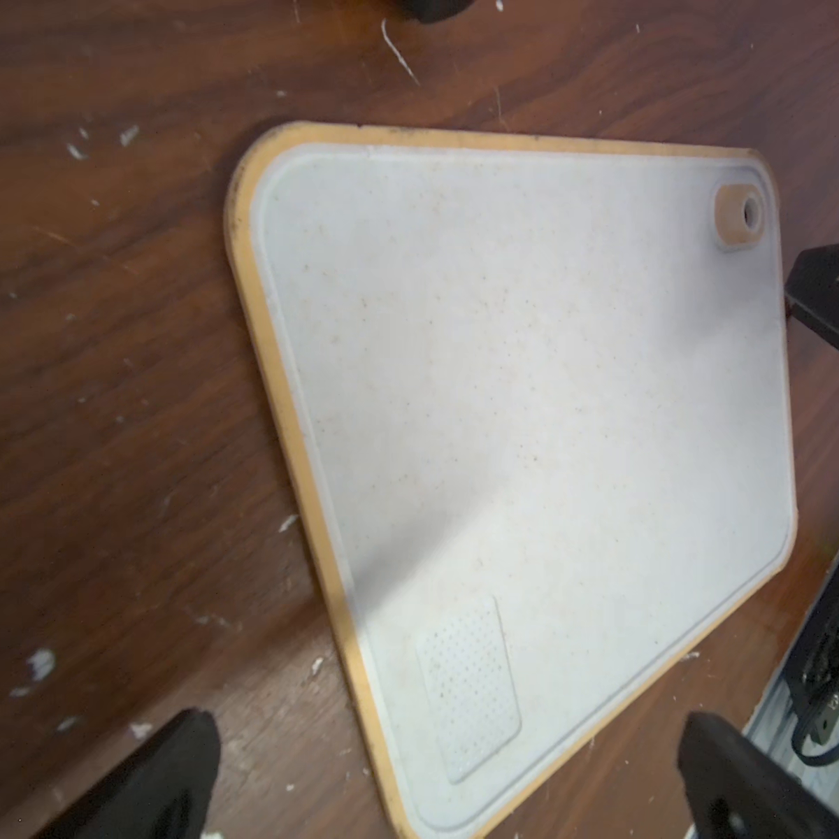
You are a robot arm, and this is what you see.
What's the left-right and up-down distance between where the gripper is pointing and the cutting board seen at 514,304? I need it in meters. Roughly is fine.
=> right: 0.02 metres, then up: 0.06 metres
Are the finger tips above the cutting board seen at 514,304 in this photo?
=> no
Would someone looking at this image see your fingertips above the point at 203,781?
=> yes
